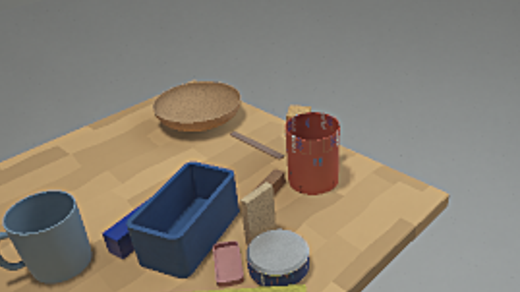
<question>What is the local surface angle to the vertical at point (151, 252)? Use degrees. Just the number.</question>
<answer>0</answer>
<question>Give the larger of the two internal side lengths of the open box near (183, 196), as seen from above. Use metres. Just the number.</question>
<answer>0.147</answer>
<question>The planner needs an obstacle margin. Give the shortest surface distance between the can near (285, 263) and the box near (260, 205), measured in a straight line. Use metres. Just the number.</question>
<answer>0.013</answer>
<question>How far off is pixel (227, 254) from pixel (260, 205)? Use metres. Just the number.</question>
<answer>0.086</answer>
